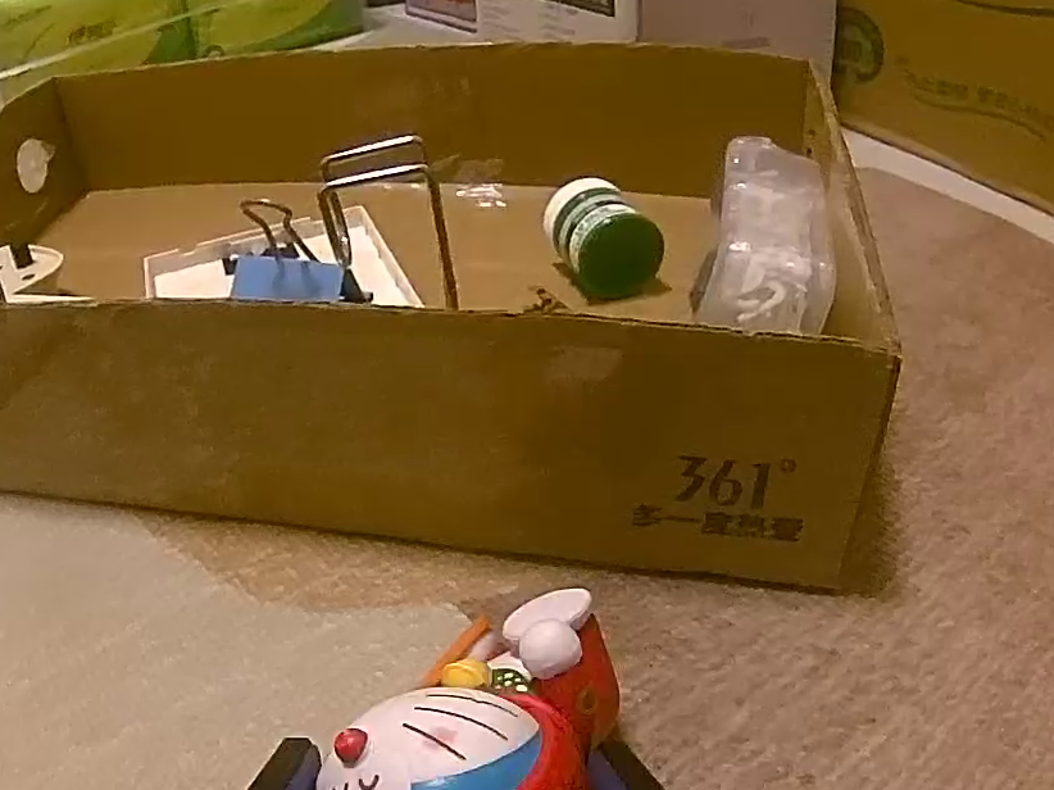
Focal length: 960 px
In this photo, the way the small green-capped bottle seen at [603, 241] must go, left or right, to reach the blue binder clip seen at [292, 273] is left.
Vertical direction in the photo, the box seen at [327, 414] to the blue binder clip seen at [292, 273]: up.
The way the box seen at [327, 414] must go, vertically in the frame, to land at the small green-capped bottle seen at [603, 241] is up.
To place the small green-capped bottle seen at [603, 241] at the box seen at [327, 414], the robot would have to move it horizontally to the left in the image.
